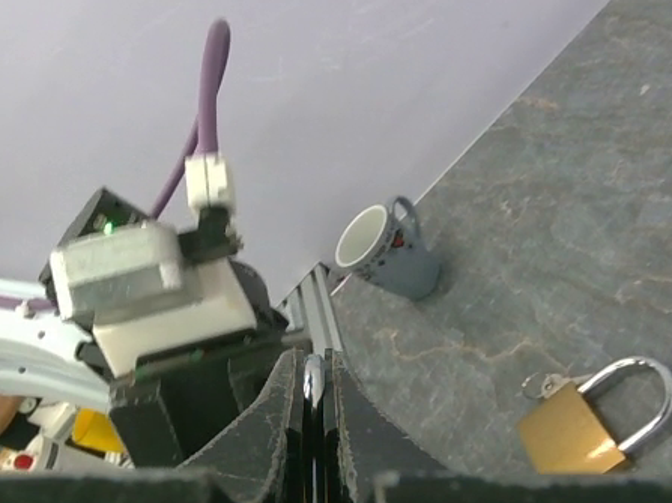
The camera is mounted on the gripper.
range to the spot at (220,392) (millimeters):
226
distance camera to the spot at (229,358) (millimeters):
223
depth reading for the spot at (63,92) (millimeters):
644
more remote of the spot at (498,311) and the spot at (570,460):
spot at (498,311)
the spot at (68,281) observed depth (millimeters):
189
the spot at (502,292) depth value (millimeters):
503
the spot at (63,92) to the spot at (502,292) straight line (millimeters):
507
